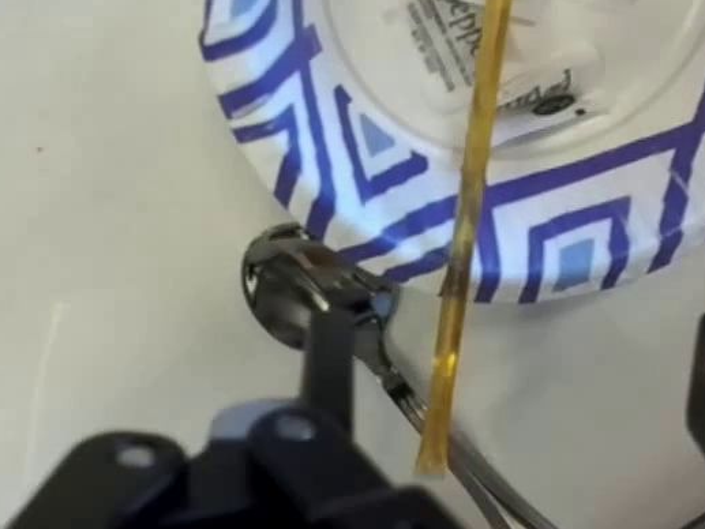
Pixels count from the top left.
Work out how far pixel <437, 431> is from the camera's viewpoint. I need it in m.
0.289

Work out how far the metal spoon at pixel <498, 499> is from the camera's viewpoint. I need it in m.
0.310

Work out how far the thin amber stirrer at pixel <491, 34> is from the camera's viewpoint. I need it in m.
0.242

